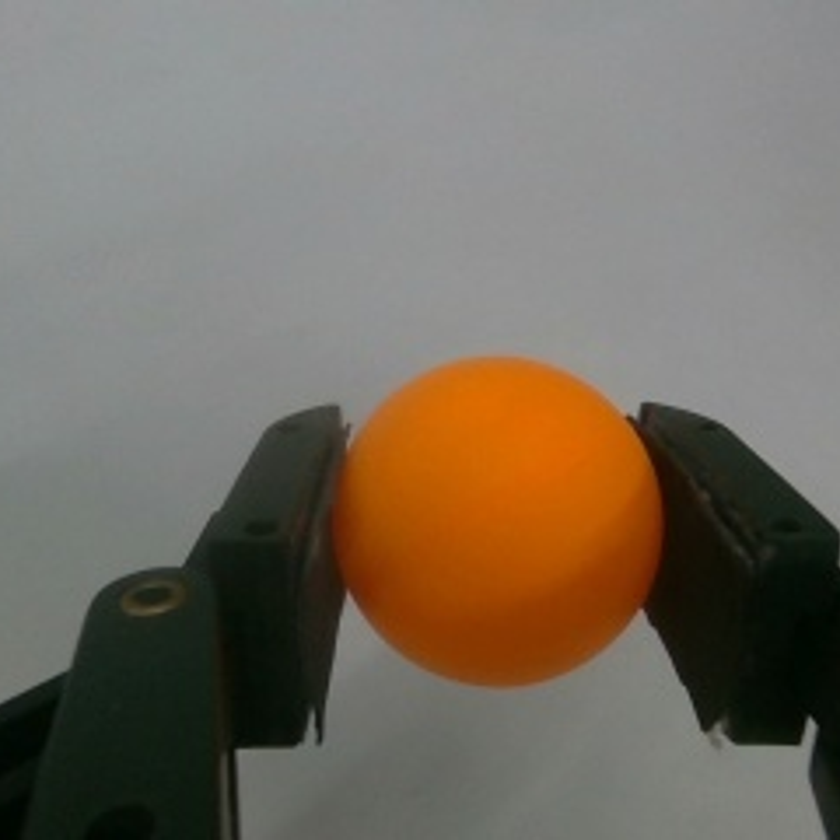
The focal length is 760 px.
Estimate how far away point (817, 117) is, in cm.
32.2
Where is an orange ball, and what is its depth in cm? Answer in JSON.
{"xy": [495, 502], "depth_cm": 7.7}
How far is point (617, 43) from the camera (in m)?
0.313
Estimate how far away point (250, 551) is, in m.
0.070
